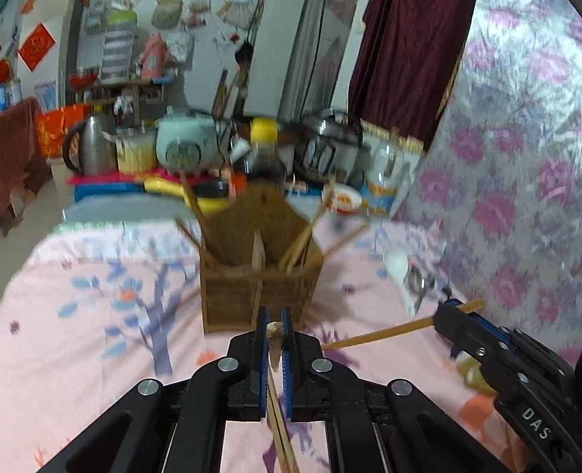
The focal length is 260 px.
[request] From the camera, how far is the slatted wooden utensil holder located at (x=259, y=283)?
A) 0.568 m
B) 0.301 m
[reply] B
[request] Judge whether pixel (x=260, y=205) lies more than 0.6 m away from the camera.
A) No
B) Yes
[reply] A
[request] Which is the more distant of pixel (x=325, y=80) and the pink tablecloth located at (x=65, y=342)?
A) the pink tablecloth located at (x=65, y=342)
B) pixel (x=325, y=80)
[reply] B
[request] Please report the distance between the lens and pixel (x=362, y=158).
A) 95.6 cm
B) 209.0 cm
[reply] A
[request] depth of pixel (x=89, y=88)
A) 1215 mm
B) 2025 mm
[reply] A
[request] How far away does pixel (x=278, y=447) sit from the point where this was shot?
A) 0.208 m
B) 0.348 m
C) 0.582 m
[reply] A
